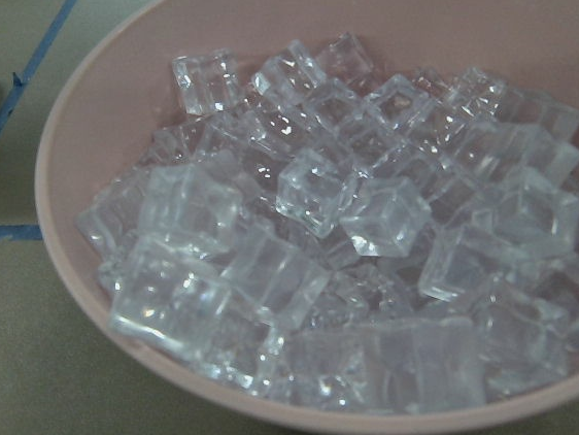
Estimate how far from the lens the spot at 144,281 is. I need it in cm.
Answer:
13
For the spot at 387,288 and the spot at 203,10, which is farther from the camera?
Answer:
spot at 203,10
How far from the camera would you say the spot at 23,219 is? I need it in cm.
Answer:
26
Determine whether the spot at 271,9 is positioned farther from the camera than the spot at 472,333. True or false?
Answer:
True.
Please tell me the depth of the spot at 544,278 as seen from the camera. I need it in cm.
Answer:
15
